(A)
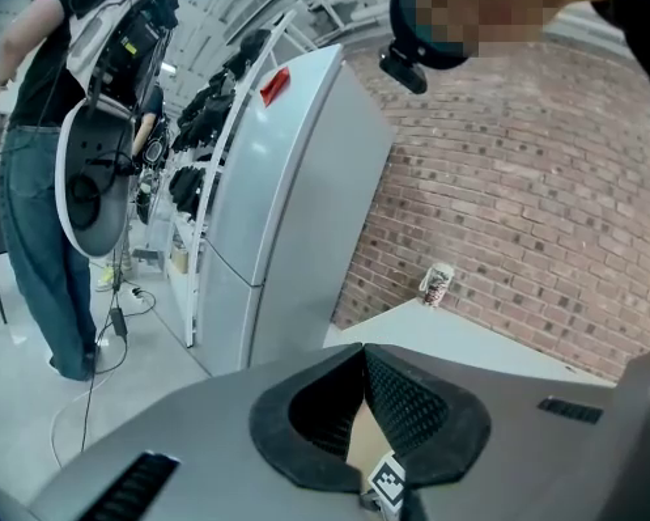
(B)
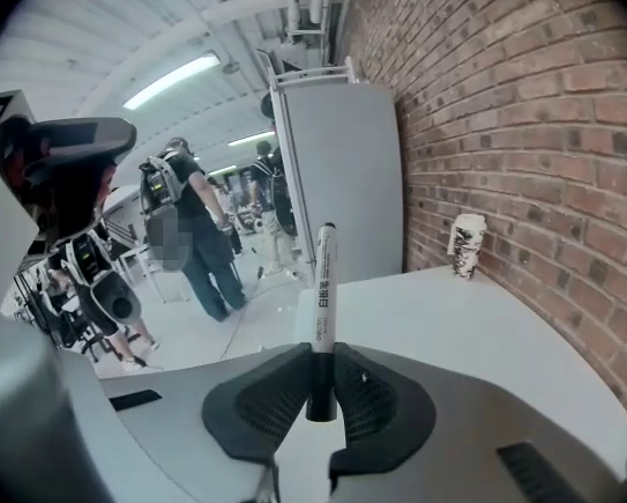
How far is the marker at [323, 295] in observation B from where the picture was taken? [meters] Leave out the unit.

0.116

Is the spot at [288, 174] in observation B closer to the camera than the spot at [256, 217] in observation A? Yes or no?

no

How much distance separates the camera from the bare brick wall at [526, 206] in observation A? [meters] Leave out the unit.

0.525

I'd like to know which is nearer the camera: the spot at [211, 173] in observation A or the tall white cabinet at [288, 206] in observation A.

tall white cabinet at [288, 206] in observation A

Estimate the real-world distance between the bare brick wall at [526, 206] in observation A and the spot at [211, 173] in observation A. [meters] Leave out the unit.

1.379

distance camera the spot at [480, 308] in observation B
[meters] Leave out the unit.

0.302

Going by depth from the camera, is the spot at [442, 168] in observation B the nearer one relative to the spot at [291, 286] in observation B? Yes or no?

yes

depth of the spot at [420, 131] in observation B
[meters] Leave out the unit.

0.586

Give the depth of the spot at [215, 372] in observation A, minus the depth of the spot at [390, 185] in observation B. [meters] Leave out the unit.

0.127

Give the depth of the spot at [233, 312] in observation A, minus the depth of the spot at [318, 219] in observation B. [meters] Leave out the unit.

-0.108

